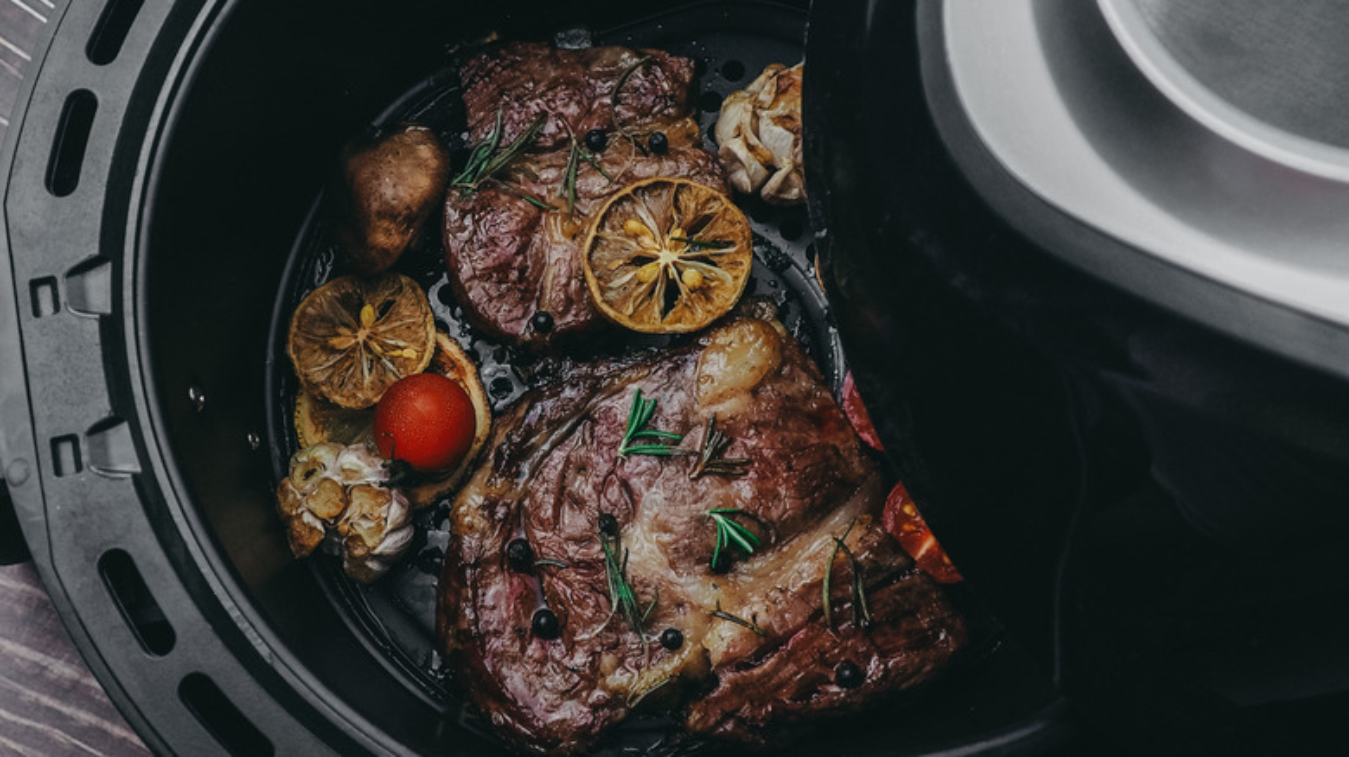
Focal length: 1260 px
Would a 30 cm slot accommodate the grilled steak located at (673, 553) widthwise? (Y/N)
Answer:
Y
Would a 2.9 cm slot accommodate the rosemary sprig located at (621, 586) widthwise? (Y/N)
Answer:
Y
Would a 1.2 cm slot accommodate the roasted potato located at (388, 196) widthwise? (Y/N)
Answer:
N
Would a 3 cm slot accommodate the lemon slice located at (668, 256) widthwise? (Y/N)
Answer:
N
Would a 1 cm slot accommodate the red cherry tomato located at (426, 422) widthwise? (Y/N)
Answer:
N
